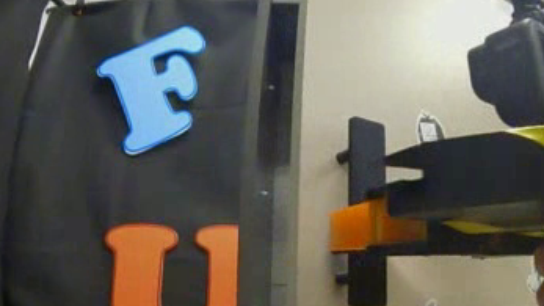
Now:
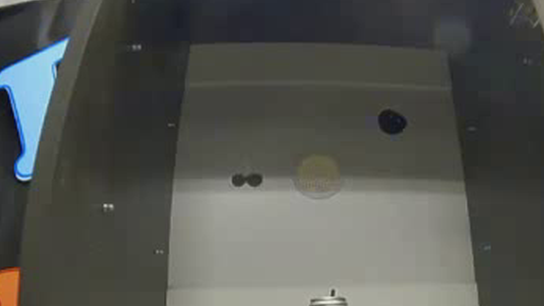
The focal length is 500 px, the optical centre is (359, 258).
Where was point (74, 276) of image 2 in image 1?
[255, 238]
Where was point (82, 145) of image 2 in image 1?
[257, 163]
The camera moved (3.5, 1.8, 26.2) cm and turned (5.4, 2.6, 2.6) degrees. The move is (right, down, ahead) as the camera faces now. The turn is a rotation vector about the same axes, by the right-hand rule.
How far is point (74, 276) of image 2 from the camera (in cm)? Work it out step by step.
Same point in image 1: (255, 238)
Lens distortion: too large to triangulate
Depth ≈ 26.8 cm
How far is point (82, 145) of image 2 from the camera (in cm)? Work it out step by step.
Same point in image 1: (257, 163)
Lens distortion: too large to triangulate
Depth ≈ 27.6 cm
